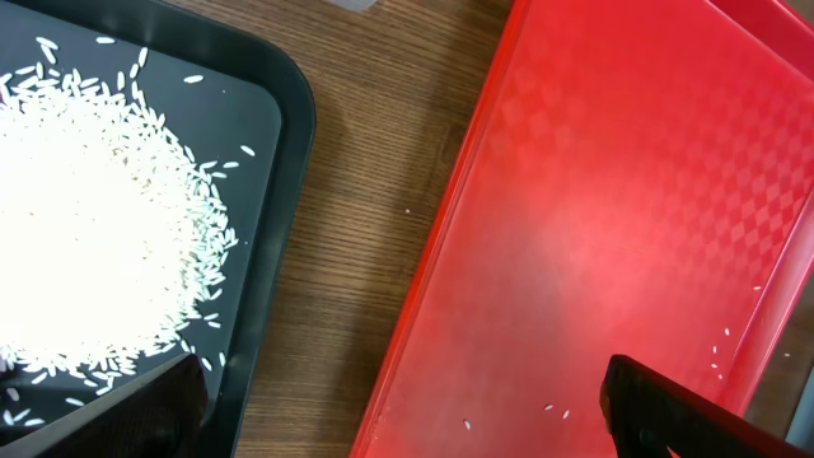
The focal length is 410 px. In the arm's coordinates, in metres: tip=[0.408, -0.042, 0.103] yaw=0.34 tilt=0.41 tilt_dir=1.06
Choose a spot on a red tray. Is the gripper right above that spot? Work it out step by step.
Red tray: pixel (620, 243)
Where the gripper would land: (333, 256)
Gap right in the image ≈ 0.175 m
Gap up in the image ≈ -0.004 m
Image right, in the arm's axes = (cos(yaw), sin(yaw)) = (cos(0.34), sin(0.34)) = (0.943, 0.333)
Image up, in the arm's axes = (-sin(yaw), cos(yaw)) = (-0.333, 0.943)
Move = gap right × image right + gap up × image up = 0.175 × (0.943, 0.333) + (-0.004) × (-0.333, 0.943) = (0.166, 0.055) m
New position = tip + move = (0.408, -0.042) + (0.166, 0.055) = (0.574, 0.013) m
Length of the move = √(0.166² + 0.055²) = 0.175 m
Lined up (within 0.02 m)? 0.175 ≥ 0.02, so no
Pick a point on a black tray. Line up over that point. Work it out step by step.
Black tray: pixel (252, 97)
Where the gripper would land: (333, 256)
Gap right in the image ≈ -0.034 m
Gap up in the image ≈ 0.072 m
Image right, in the arm's axes = (cos(yaw), sin(yaw)) = (cos(0.34), sin(0.34)) = (0.943, 0.333)
Image up, in the arm's axes = (-sin(yaw), cos(yaw)) = (-0.333, 0.943)
Move = gap right × image right + gap up × image up = -0.034 × (0.943, 0.333) + 0.072 × (-0.333, 0.943) = (-0.056, 0.057) m
New position = tip + move = (0.408, -0.042) + (-0.056, 0.057) = (0.352, 0.015) m
Length of the move = √((-0.056)² + 0.057²) = 0.080 m
Lined up already (within 0.02 m)? 0.080 ≥ 0.02, so no
